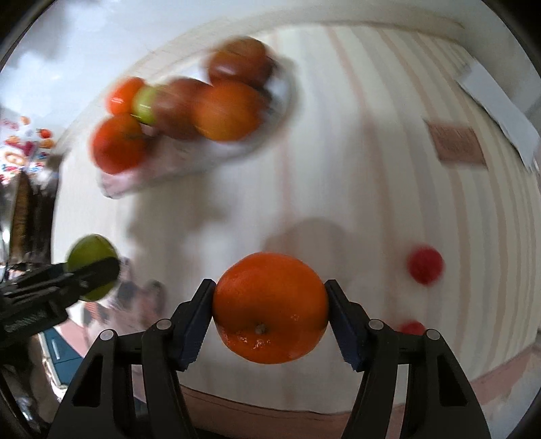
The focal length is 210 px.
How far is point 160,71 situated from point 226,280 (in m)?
0.389

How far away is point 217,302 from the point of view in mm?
96

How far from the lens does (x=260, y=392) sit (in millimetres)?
154

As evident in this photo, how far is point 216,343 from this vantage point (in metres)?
0.173

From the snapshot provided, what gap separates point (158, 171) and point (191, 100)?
0.321 feet

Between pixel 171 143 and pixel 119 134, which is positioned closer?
pixel 119 134

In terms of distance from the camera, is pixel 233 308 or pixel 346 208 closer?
pixel 233 308

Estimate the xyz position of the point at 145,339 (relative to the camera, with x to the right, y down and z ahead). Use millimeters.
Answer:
(-47, 42, 61)

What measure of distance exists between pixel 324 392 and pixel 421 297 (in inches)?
4.63

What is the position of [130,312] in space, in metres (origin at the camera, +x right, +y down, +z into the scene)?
(-0.179, 0.107, 0.210)

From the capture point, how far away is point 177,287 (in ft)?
0.628

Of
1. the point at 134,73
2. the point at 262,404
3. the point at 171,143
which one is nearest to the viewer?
the point at 262,404

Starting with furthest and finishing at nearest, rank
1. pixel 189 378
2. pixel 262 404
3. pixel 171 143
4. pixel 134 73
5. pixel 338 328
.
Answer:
pixel 134 73, pixel 171 143, pixel 189 378, pixel 262 404, pixel 338 328

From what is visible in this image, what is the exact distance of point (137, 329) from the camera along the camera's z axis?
8.01 inches

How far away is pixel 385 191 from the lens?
150mm

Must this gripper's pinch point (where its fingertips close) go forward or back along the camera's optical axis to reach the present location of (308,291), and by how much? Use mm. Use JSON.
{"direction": "back", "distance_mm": 37}

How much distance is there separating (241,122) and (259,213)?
7.7cm

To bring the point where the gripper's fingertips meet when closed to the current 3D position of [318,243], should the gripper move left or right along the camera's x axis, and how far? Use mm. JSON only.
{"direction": "right", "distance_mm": 37}

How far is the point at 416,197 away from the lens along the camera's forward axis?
141 mm

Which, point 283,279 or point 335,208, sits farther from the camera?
point 335,208

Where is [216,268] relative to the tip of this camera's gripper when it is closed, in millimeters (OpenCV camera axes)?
(-48, -1, 52)

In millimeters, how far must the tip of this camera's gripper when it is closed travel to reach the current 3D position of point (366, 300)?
78

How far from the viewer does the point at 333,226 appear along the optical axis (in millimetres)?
159

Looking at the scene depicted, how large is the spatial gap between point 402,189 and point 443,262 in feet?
0.238

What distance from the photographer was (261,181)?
0.592 feet

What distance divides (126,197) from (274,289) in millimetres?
252

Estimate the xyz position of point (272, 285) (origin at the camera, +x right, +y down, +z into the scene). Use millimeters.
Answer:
(1, 25, 90)
